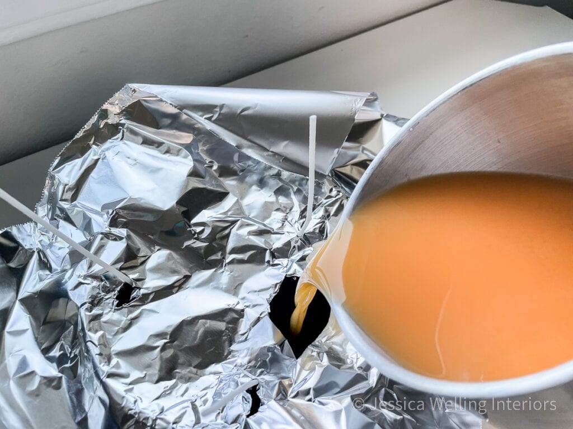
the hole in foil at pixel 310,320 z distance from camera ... 0.36 m
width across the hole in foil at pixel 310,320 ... 0.03 m
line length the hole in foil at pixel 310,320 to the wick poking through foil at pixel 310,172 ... 0.07 m
